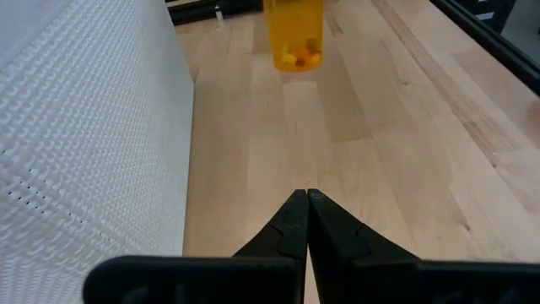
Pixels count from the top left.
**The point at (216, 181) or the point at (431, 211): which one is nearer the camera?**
point at (431, 211)

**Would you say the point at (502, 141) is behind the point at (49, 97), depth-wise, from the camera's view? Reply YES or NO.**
YES

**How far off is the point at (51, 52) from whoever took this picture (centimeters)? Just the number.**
11.8

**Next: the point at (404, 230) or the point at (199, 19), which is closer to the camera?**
point at (404, 230)

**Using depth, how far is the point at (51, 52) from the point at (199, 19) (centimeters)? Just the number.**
57.9

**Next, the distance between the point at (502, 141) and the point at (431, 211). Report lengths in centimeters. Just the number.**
11.7

